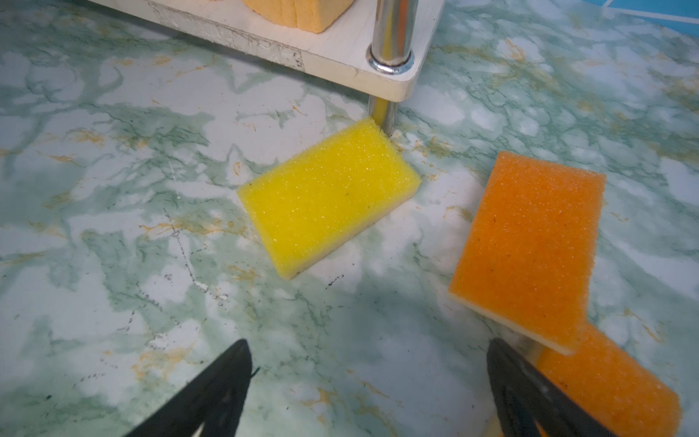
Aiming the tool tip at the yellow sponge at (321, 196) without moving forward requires 3 centimetres to the left and 2 centimetres up.
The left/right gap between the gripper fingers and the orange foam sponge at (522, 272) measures 9 centimetres to the right.
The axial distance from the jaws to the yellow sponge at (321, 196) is 10 centimetres.
